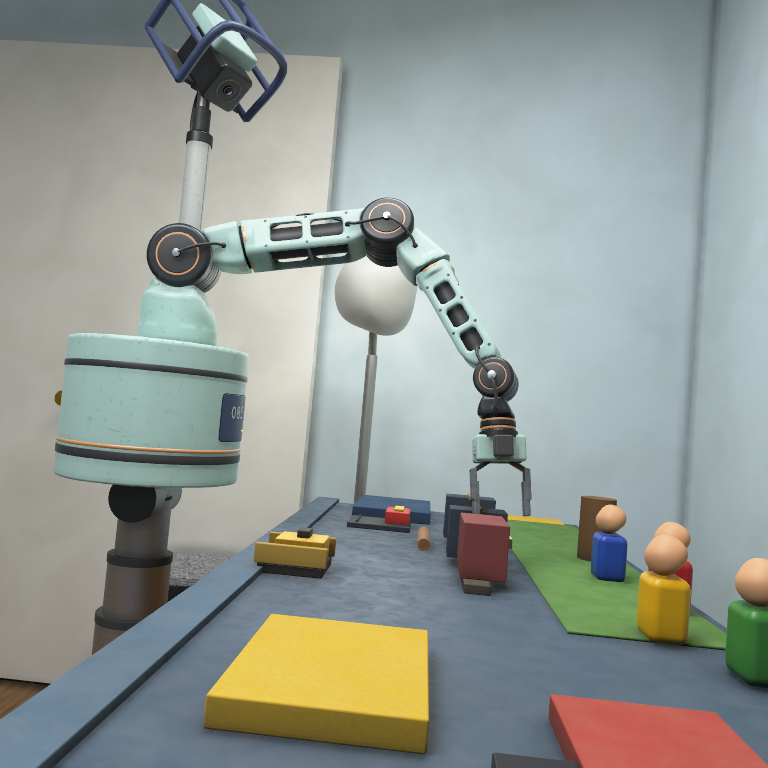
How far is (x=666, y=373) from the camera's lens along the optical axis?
2341 millimetres

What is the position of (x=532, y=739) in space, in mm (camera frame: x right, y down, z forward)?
(119, 285, 546)

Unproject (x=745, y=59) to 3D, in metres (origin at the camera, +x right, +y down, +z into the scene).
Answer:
(1.124, -1.009, 2.118)

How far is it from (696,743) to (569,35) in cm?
247.6

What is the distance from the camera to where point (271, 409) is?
234.7 centimetres

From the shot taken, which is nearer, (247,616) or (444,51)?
(247,616)

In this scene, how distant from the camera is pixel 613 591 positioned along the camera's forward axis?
3.547 ft

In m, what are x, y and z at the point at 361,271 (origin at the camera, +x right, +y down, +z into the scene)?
(-0.065, -0.326, 1.976)

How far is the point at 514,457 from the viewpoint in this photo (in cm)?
118.1

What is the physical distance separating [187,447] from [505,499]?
1403 millimetres

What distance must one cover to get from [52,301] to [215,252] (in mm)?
1390

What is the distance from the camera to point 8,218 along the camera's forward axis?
2.44m

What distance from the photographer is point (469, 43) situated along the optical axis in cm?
244.8

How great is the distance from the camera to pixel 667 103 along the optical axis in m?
2.39

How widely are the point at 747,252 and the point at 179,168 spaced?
1876mm

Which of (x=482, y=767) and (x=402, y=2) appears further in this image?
(x=402, y=2)

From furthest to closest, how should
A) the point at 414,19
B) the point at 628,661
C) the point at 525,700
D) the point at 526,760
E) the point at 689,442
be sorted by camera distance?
the point at 414,19, the point at 689,442, the point at 628,661, the point at 525,700, the point at 526,760

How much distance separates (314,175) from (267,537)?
4.984ft

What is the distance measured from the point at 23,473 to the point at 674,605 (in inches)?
88.46

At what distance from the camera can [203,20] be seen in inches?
57.36

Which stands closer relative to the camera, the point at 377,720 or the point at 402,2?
the point at 377,720

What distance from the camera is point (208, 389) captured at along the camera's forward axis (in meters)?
1.24

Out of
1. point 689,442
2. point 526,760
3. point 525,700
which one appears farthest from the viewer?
point 689,442
